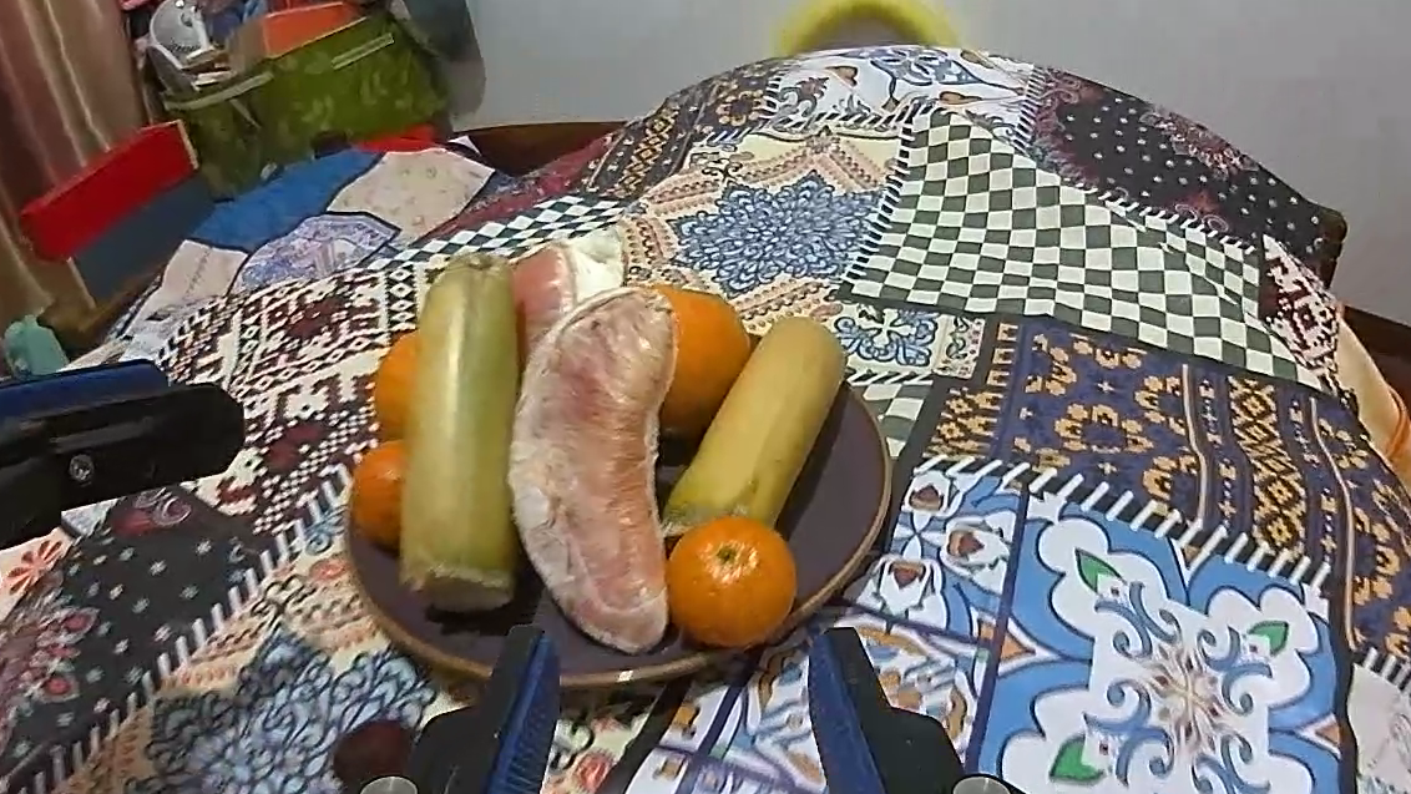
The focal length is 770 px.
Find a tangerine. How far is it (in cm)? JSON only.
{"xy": [731, 575], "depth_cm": 19.0}
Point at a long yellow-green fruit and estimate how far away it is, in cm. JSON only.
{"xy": [460, 546], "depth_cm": 21.1}
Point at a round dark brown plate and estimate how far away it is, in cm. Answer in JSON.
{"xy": [834, 512], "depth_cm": 24.2}
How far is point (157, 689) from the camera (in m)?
0.22
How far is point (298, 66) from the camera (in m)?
1.25
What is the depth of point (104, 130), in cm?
128.6
